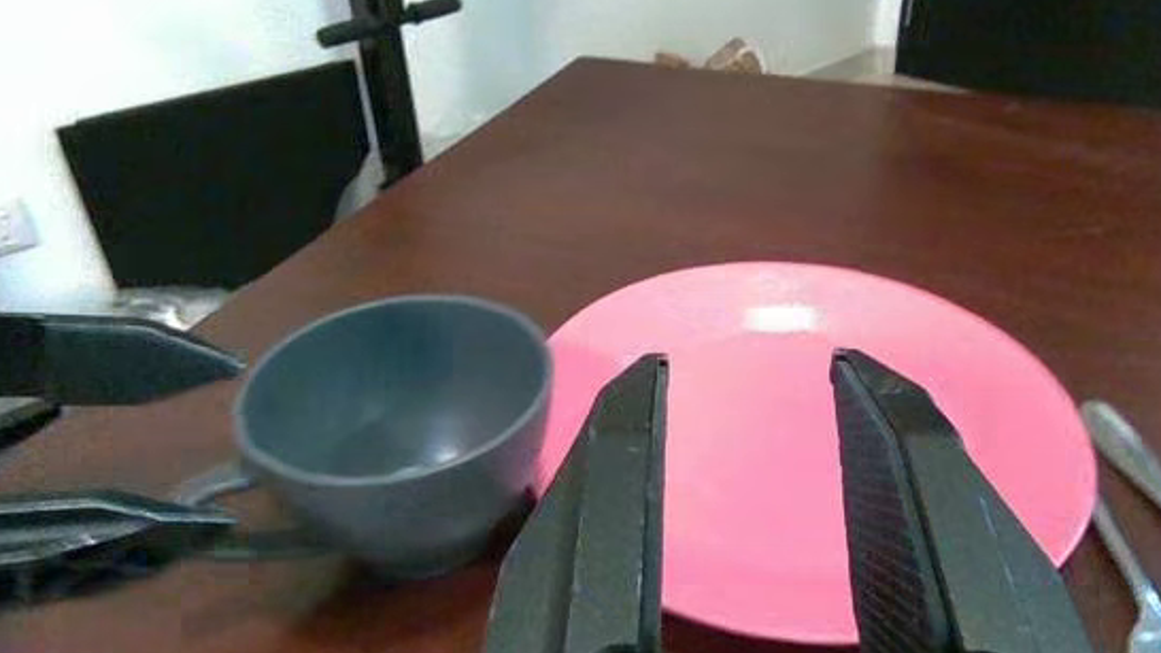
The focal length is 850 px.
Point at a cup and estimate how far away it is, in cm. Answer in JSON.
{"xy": [390, 422], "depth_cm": 32.0}
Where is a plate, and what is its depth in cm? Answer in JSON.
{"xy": [749, 332], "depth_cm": 40.0}
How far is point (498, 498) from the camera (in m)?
0.271
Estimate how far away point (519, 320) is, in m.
0.308
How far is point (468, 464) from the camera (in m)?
0.252
